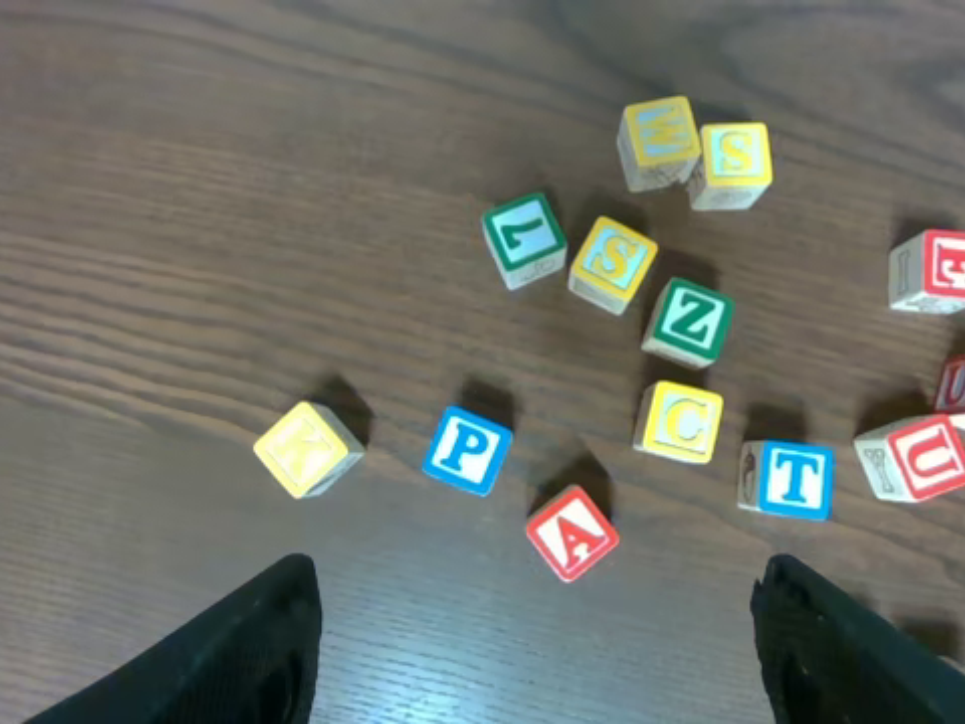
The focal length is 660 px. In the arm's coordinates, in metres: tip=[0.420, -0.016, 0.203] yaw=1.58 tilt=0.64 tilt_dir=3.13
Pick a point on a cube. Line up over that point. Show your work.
Cube: at (569, 531)
Going straight down, the gripper lands at: (519, 518)
Offset right in the image ≈ 0.021 m
Offset up in the image ≈ -0.004 m
Image right, in the arm's axes = (cos(yaw), sin(yaw)) = (cos(1.58), sin(1.58)) = (-0.009, 1.000)
Image up, in the arm's axes = (-sin(yaw), cos(yaw)) = (-1.000, -0.009)
Move = offset right × image right + offset up × image up = 0.021 × (-0.009, 1.000) + (-0.004) × (-1.000, -0.009) = (0.004, 0.021) m
Goal = tip + move = (0.420, -0.016) + (0.004, 0.021) = (0.424, 0.005) m
Length of the move = √(0.004² + 0.021²) = 0.021 m
Already lined up (within 0.02 m)? 0.021 ≥ 0.02, so no
